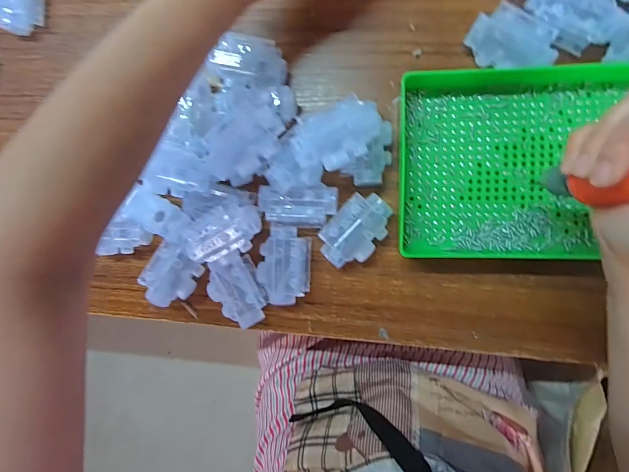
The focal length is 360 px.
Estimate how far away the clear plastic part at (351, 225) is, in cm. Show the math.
Endpoints: (383, 199), (328, 261)
True span: about 7.3 cm
Apparent span = sqrt((383 - 328)^2 + (261 - 199)^2) = 83 px
Distance = focal length * true span / apparent span = 360 * 7.3 / 83 = 31.7 cm
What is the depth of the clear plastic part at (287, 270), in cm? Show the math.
Endpoints: (283, 226), (283, 305)
True span: about 7.3 cm
Apparent span = 305 - 226 = 79 px
Distance = focal length * true span / apparent span = 360 * 7.3 / 79 = 33.3 cm
